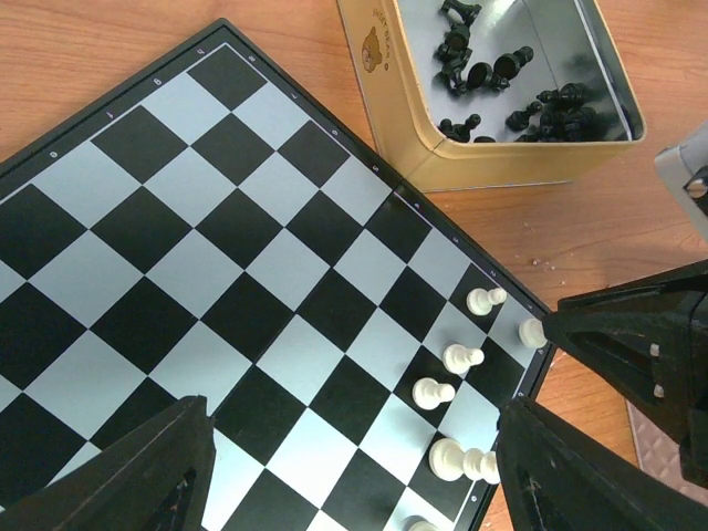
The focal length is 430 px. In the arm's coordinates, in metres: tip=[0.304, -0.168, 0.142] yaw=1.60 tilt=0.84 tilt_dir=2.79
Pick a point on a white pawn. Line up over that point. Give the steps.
White pawn: at (431, 393)
Where the gripper would land: (262, 419)
Gap right in the picture ≈ 0.081 m
Gap up in the picture ≈ 0.012 m
Picture right, in the arm's axes = (cos(yaw), sin(yaw)) = (cos(1.60), sin(1.60)) = (-0.029, 1.000)
Picture up, in the arm's axes = (-sin(yaw), cos(yaw)) = (-1.000, -0.029)
Move = gap right * picture right + gap up * picture up = 0.081 * (-0.029, 1.000) + 0.012 * (-1.000, -0.029) = (-0.014, 0.081) m
Target = tip + move = (0.304, -0.168) + (-0.014, 0.081) = (0.290, -0.087) m
Distance to move = sqrt((-0.014)^2 + 0.081^2) = 0.082 m
Lined up already (within 0.02 m)? 0.082 >= 0.02, so no
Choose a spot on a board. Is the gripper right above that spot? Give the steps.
Board: at (207, 240)
Where the gripper would land: (262, 419)
Gap right in the picture ≈ -0.032 m
Gap up in the picture ≈ 0.082 m
Picture right, in the arm's axes = (cos(yaw), sin(yaw)) = (cos(1.60), sin(1.60)) = (-0.029, 1.000)
Picture up, in the arm's axes = (-sin(yaw), cos(yaw)) = (-1.000, -0.029)
Move = gap right * picture right + gap up * picture up = -0.032 * (-0.029, 1.000) + 0.082 * (-1.000, -0.029) = (-0.081, -0.034) m
Target = tip + move = (0.304, -0.168) + (-0.081, -0.034) = (0.223, -0.202) m
Distance to move = sqrt((-0.081)^2 + (-0.034)^2) = 0.088 m
Lined up (within 0.02 m)? 0.088 >= 0.02, so no
